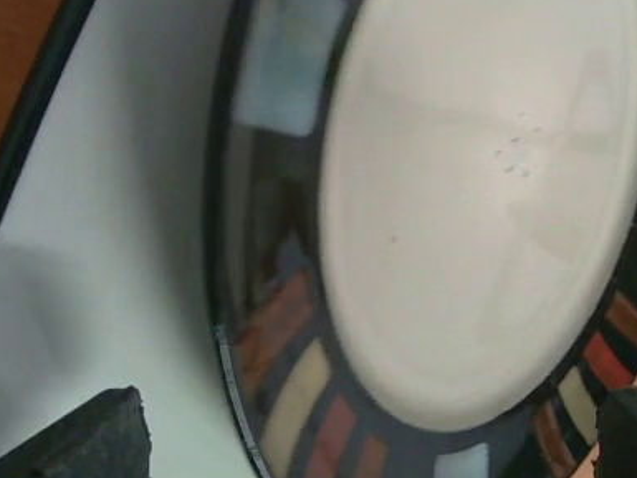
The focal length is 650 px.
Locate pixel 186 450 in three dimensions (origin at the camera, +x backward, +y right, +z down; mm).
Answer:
(-125, -24, 39)

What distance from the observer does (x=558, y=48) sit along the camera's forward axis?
0.572 feet

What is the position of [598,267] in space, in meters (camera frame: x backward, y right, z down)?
(-0.227, 0.100, 0.010)

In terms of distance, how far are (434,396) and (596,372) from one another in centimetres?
8.6

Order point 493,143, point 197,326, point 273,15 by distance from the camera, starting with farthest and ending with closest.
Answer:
point 493,143, point 197,326, point 273,15

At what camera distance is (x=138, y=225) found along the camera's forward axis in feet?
0.353

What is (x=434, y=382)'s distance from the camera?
0.564 feet

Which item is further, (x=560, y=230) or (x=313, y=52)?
(x=560, y=230)

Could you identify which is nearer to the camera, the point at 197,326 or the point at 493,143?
the point at 197,326

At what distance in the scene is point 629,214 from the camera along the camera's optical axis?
9.09 inches

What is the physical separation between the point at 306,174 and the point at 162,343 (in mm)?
39

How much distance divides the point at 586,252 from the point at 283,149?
0.494 ft

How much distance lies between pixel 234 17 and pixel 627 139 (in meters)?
0.177

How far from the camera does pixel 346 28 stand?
119 mm

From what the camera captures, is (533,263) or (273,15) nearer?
(273,15)

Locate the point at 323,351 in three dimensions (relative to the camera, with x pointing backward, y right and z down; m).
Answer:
(-0.136, 0.001, 0.023)

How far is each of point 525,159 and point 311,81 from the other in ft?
0.290

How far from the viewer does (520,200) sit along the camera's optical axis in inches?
7.14

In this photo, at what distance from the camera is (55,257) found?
9.8 cm

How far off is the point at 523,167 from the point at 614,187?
6.6 cm

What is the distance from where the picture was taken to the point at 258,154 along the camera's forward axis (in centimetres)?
10.3

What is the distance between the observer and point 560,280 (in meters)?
0.212

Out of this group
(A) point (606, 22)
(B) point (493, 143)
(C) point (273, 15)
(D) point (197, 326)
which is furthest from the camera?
(A) point (606, 22)
